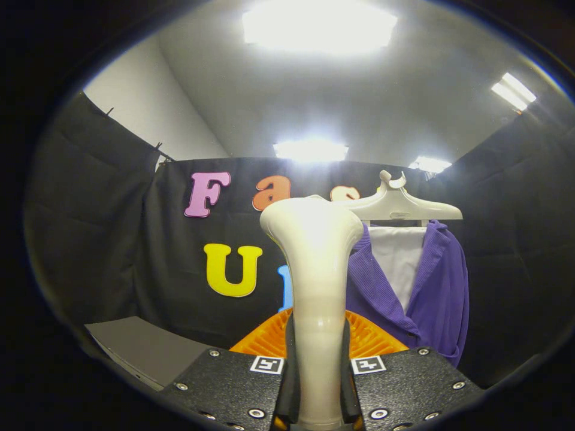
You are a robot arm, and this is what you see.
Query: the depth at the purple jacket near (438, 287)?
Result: 10.9 inches
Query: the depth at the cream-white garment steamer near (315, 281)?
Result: 4.5 inches
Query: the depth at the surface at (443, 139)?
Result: 78.1 inches
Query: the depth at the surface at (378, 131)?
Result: 88.7 inches
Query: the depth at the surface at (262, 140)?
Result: 112.2 inches
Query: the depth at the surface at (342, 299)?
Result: 4.4 inches
